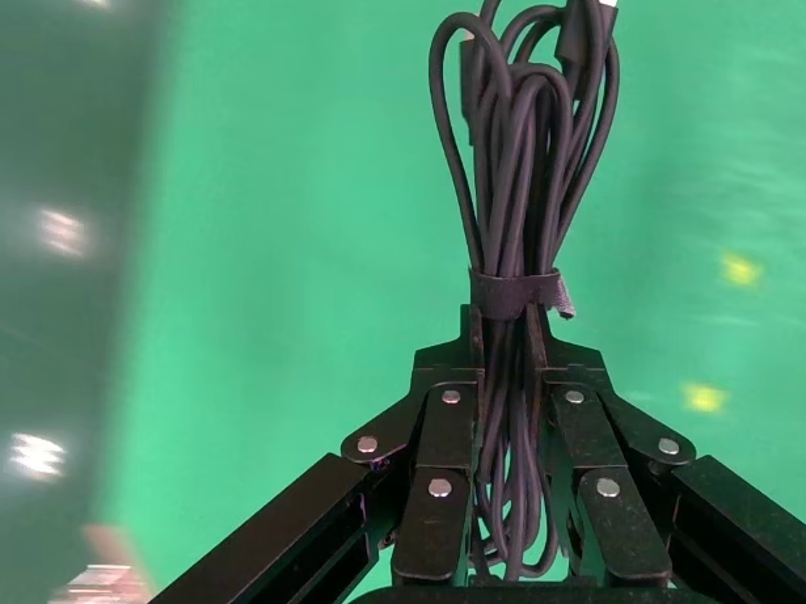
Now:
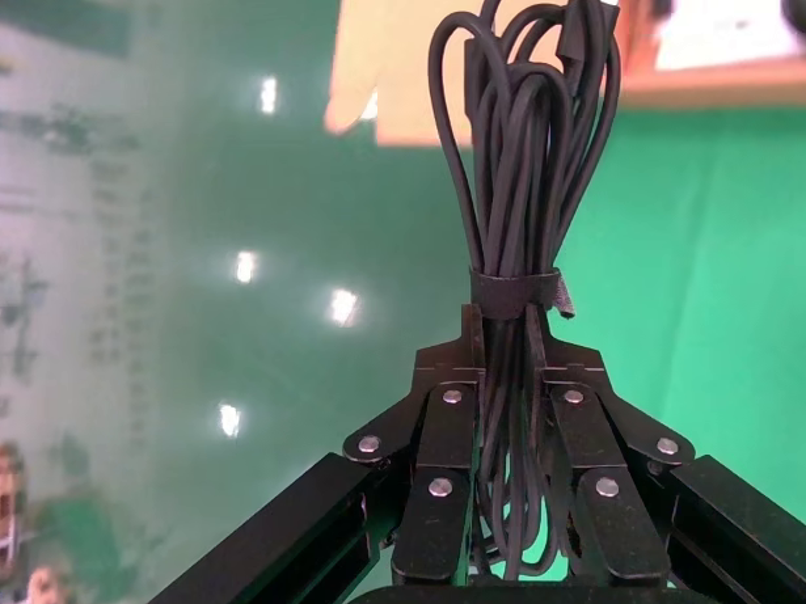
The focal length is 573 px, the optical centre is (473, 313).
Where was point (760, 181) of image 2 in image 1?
out of view
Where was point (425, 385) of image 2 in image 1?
on the gripper
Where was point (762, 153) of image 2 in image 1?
out of view
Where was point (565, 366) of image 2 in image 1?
on the gripper
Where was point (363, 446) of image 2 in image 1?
on the gripper
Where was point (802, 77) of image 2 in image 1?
out of view
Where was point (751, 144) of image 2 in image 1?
out of view
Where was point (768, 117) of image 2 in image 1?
out of view
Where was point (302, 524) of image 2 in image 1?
on the gripper
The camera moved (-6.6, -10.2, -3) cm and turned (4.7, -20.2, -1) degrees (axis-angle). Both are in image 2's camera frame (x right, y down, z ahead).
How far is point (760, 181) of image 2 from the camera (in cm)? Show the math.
In image 1: out of view, so can't triangulate
Depth ~ 31.1 cm
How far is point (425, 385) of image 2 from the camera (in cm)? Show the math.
In image 1: it moves with the camera, so can't triangulate
Depth ~ 13.0 cm
